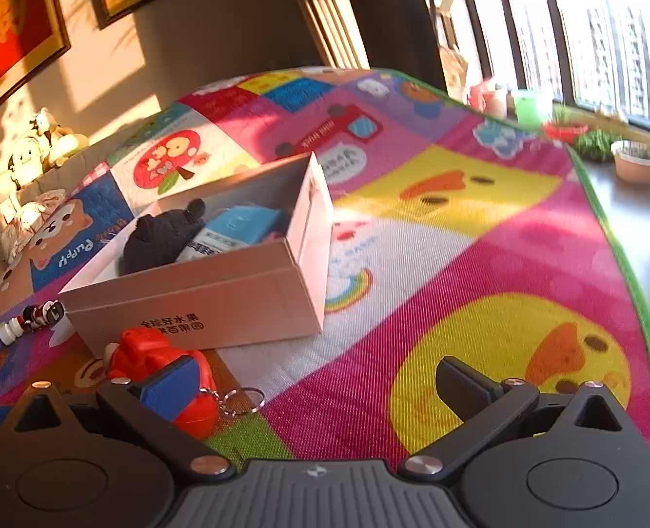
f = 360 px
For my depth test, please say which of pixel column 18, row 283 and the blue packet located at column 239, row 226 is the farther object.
pixel column 18, row 283

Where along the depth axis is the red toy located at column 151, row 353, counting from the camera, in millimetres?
170

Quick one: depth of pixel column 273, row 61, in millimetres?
1272

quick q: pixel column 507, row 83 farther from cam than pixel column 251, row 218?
yes

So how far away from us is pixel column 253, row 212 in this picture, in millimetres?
294

